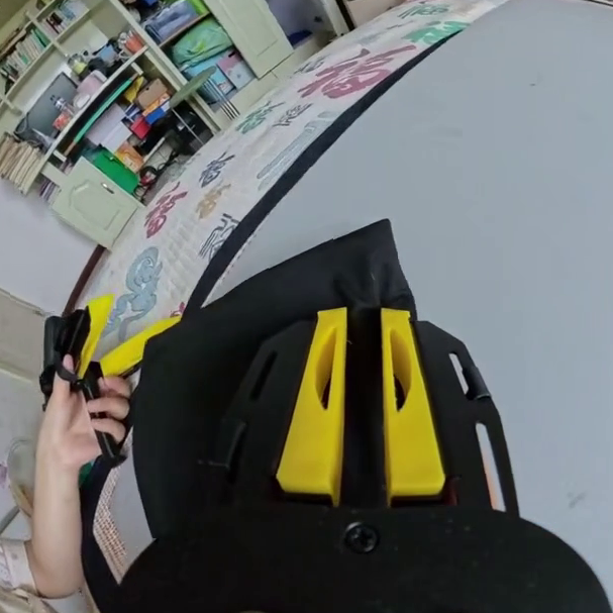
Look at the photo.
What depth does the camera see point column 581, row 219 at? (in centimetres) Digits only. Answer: 19
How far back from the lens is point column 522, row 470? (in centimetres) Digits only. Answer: 15
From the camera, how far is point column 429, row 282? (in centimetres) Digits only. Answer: 26
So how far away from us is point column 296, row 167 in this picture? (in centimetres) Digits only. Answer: 50
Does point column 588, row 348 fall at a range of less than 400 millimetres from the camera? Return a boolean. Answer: True
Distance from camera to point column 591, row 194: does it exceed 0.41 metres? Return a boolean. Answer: False
